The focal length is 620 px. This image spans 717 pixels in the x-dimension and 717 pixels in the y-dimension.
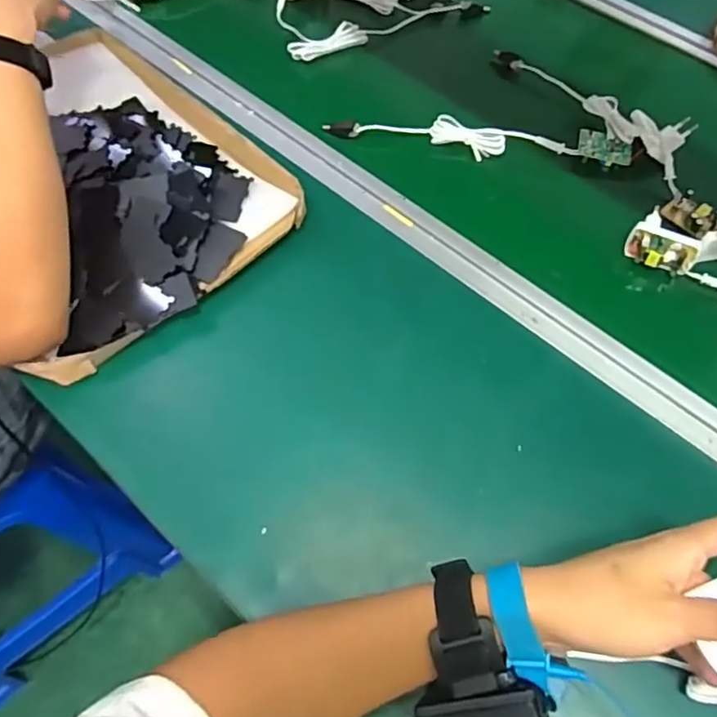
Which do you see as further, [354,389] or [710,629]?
[354,389]

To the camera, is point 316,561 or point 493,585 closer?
point 493,585

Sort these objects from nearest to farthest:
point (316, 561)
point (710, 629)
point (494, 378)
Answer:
point (710, 629), point (316, 561), point (494, 378)

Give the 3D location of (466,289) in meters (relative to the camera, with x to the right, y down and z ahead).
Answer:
(0.097, -0.062, 0.533)

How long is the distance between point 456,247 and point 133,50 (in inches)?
17.25

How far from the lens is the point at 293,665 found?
0.389 metres

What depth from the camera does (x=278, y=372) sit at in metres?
0.516

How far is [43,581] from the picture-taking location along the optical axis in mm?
1219

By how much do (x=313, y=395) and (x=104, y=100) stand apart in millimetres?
391

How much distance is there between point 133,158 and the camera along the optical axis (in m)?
0.578

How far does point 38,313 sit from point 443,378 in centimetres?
30.5

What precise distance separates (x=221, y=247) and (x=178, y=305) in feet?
0.218

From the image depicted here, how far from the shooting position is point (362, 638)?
39.9 cm

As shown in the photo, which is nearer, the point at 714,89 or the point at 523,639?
the point at 523,639

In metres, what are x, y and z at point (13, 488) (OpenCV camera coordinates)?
(-0.415, 0.154, 0.843)

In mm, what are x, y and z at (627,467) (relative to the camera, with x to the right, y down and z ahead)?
(203, 81, 449)

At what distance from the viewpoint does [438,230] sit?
56.5cm

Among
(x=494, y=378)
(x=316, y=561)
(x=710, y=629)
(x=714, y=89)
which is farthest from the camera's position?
(x=714, y=89)

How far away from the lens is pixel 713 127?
27.87 inches

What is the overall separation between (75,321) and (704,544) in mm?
480

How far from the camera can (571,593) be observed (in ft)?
1.037

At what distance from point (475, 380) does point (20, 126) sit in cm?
39.7

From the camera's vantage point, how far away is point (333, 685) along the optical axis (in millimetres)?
381
